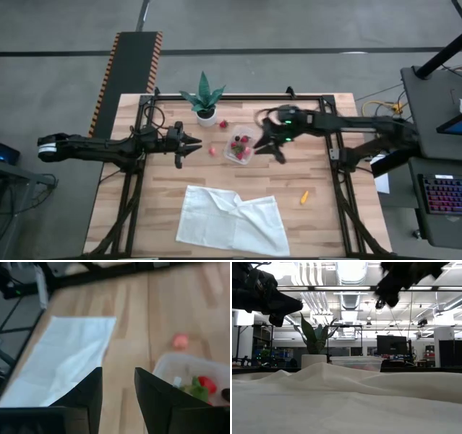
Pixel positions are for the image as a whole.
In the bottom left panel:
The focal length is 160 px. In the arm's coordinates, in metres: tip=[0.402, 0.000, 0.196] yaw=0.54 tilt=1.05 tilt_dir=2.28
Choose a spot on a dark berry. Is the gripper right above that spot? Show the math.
Dark berry: pixel (229, 395)
Spot straight below the gripper: (148, 429)
Error right in the picture: about 0.135 m
Error up in the picture: about 0.039 m
Picture right, in the arm's axes = (cos(yaw), sin(yaw)) = (cos(0.54), sin(0.54)) = (0.858, 0.514)
Picture up, in the arm's axes = (-sin(yaw), cos(yaw)) = (-0.514, 0.858)
Move = error right * picture right + error up * picture up = 0.135 * (0.858, 0.514) + 0.039 * (-0.514, 0.858) = (0.096, 0.103) m
Goal = tip + move = (0.402, 0.000) + (0.096, 0.103) = (0.498, 0.103) m
Length of the move = sqrt(0.096^2 + 0.103^2) = 0.141 m
Lined up (within 0.02 m)? 0.141 >= 0.02, so no
